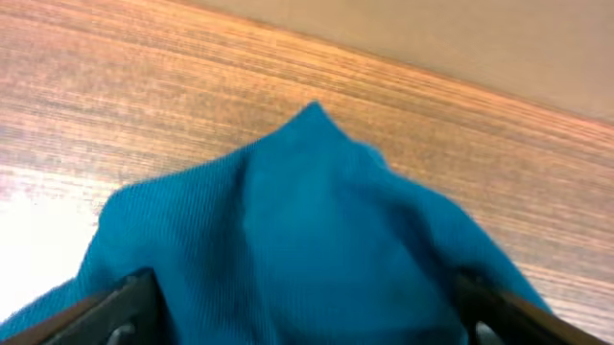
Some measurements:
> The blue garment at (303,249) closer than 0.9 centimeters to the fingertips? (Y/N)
N
